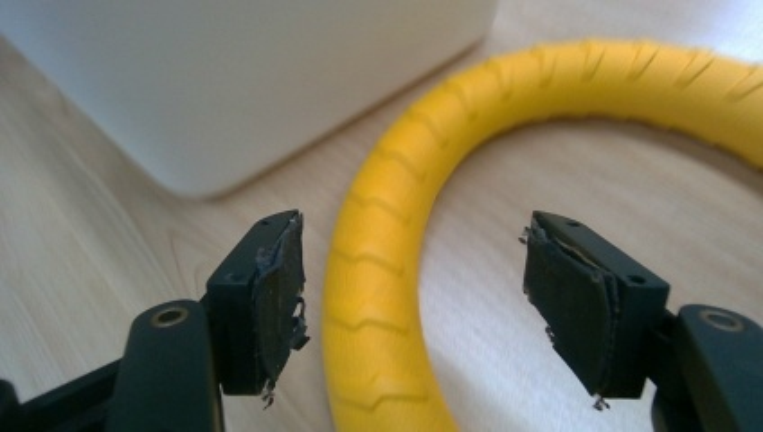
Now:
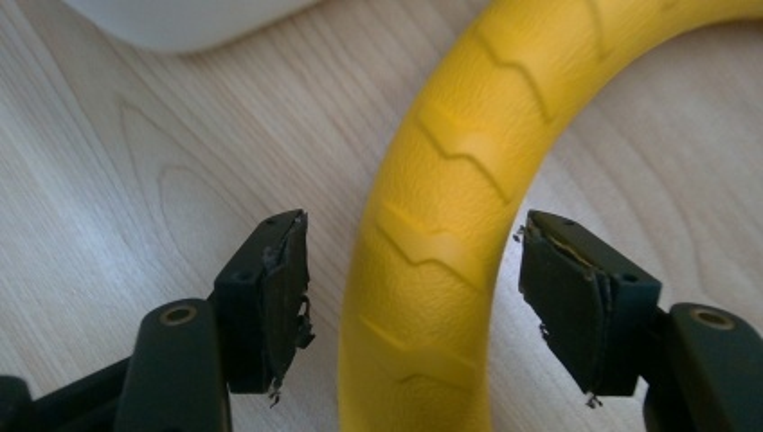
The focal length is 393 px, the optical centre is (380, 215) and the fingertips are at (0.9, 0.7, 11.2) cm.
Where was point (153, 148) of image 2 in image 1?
[192, 257]
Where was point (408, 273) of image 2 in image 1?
[352, 266]
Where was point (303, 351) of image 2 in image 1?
[297, 354]
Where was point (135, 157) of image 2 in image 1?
[180, 265]
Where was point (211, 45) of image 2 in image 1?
[228, 188]
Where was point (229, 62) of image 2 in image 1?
[241, 198]
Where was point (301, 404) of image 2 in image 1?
[302, 416]
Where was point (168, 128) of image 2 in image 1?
[201, 243]
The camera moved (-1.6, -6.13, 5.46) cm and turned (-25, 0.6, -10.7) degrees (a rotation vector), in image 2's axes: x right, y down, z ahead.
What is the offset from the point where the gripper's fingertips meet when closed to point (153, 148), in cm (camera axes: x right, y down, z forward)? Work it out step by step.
In image 1: (192, 257)
Lens distortion: small
Corrected for the turn = (192, 257) rotated by (25, -0.6, 10.7) degrees = (185, 41)
Shift in y = 41 − 148 = -107 px
Pixels from centre = 41 − 215 = -174 px
Depth = (focal length × move down − pixels from centre × move ahead) / shift = (393 × (-6.13) − (-174) × 5.46) / (-107) = (-2409.09 − (-950.04)) / (-107) = -1459.05 / (-107) = 13.6 cm
Right of the camera = (x − centre x) × depth / focal length = (153 − 380) × 13.6 / 393 = -7.9 cm
Down from the camera = (y − centre y) × depth / focal length = (148 − 215) × 13.6 / 393 = -2.3 cm
Offset = (right, down, depth) − fingertips = (-7.9, -2.3, 13.6) − (0.9, 0.7, 11.2) = (-8.8, -3.0, 2.4) cm
If I closed now, would that point be between the fingertips? no
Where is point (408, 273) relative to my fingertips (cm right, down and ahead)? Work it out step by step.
In image 1: (352, 266)
Lens distortion: small
Corrected for the turn = (352, 266) rotated by (25, -0.6, 10.7) degrees = (354, 84)
Shift in y = 84 − 273 = -189 px
Pixels from centre = 84 − 215 = -131 px
Depth = (focal length × move down − pixels from centre × move ahead) / shift = (393 × (-6.13) − (-131) × 5.46) / (-189) = (-2409.09 − (-715.26)) / (-189) = -1693.83 / (-189) = 9.0 cm
Right of the camera = (x − centre x) × depth / focal length = (408 − 380) × 9.0 / 393 = 0.6 cm
Down from the camera = (y − centre y) × depth / focal length = (273 − 215) × 9.0 / 393 = 1.3 cm
Offset = (right, down, depth) − fingertips = (0.6, 1.3, 9.0) − (0.9, 0.7, 11.2) = (-0.3, 0.6, -2.2) cm
If I closed now, would that point be between the fingertips? yes
